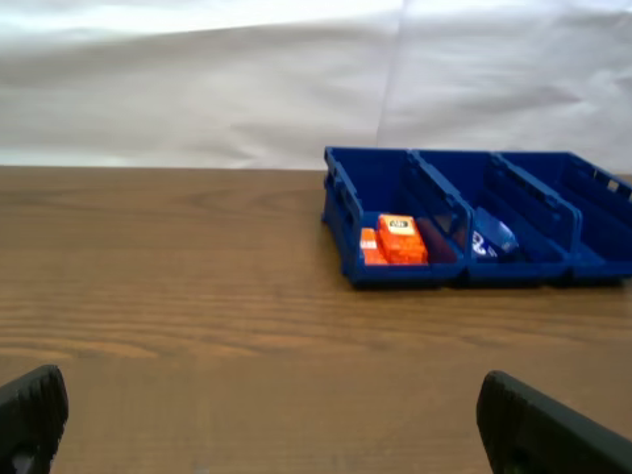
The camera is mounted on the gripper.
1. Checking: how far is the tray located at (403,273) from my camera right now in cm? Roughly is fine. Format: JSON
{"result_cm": 37}
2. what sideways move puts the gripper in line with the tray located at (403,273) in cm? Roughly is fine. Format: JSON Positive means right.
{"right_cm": 11}
